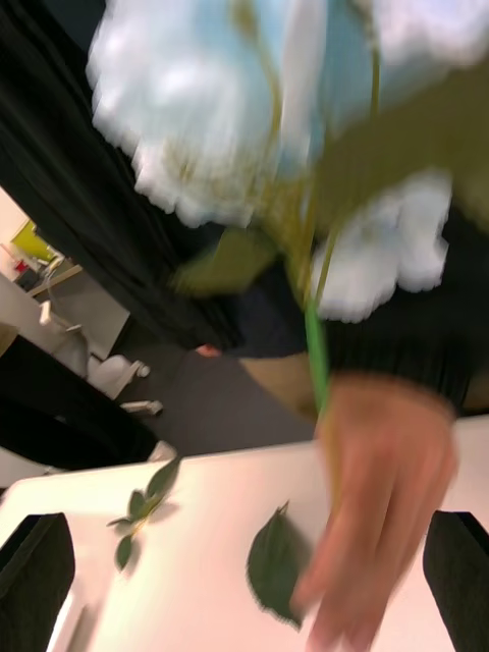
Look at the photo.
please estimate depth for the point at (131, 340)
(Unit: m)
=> 2.650m
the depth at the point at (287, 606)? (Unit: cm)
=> 36.9cm
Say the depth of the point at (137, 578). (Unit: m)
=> 0.500m
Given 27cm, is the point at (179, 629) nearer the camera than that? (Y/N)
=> N
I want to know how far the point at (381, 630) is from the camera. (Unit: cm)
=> 32.3cm
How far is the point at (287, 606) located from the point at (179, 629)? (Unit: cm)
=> 13.7cm
